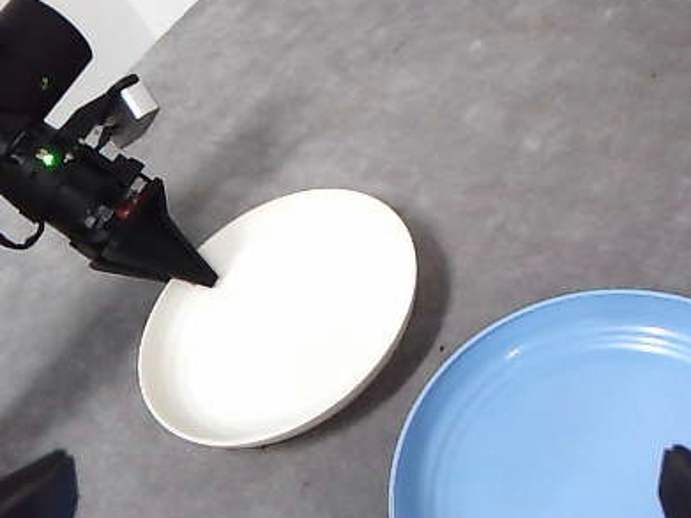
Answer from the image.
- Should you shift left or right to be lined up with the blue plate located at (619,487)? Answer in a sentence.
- Compared with the jaws, the blue plate located at (619,487) is off to the right.
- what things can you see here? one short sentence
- there's a white plate, a blue plate and a black robot arm on a grey surface, with dark gripper tips at the bottom corners.
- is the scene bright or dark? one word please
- bright
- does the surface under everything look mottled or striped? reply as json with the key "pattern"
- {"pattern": "mottled"}
